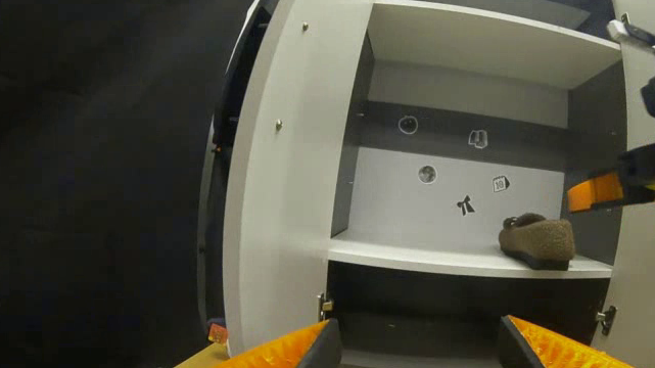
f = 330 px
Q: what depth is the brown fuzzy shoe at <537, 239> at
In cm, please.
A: 39
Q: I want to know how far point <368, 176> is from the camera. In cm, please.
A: 75
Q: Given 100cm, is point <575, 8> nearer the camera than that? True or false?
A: True.
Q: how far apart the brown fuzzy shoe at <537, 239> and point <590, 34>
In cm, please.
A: 55
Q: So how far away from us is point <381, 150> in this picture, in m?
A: 0.74
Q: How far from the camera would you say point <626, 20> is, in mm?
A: 318
